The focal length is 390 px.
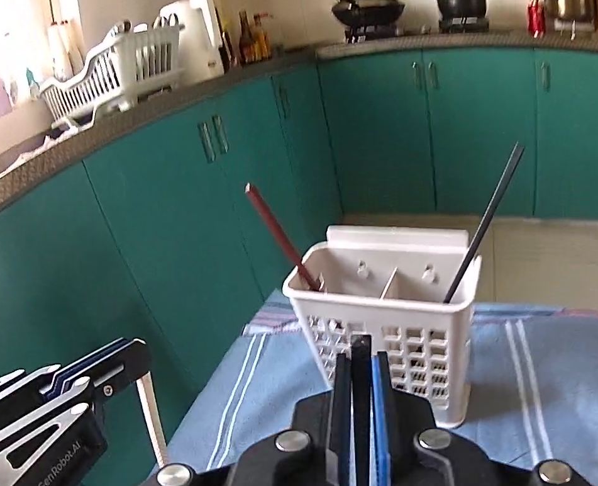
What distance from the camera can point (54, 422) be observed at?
0.110m

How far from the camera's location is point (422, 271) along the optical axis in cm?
31.5

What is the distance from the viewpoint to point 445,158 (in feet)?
4.797

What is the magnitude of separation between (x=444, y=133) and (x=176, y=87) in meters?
1.014

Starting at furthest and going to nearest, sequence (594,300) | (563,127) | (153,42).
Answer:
(563,127), (594,300), (153,42)

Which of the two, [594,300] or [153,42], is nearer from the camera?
[153,42]

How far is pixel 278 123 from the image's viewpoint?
4.046ft

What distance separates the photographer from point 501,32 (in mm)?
1207

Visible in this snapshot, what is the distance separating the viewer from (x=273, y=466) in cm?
6.3

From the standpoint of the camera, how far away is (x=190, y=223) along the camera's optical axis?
0.891 m

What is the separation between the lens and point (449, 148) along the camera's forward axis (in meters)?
1.435

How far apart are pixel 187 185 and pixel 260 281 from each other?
412 millimetres

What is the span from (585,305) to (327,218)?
1.065 meters

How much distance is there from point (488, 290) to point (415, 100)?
2.548 feet

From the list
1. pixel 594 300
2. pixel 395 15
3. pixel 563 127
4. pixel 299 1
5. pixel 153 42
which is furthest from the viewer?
pixel 299 1

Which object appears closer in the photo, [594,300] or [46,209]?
[46,209]

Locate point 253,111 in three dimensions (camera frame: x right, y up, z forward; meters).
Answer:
(-0.144, 0.389, 1.108)

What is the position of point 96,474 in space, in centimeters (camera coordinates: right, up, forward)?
(-42.5, -43.8, 58.8)

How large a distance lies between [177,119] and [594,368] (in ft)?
2.934

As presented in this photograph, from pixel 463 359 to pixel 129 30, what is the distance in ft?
2.901

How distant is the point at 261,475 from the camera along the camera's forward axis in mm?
60

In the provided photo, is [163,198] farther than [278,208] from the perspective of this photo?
No

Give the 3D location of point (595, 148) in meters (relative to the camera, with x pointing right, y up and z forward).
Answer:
(1.135, 0.398, 1.157)
